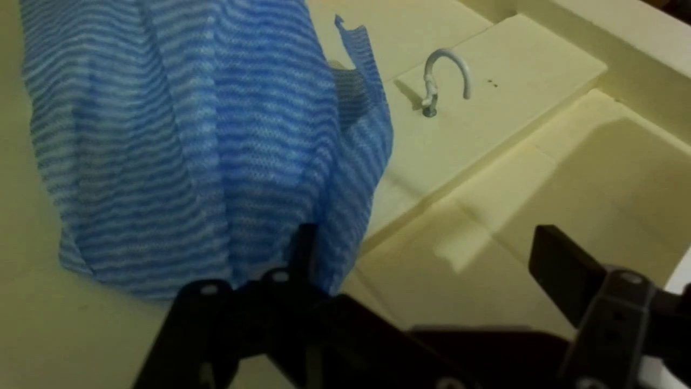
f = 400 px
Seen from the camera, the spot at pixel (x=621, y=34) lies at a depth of 299 millimeters.
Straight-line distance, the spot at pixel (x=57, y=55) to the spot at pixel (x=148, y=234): 101 millimeters.
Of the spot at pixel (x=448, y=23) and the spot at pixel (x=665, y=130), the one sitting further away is the spot at pixel (x=448, y=23).
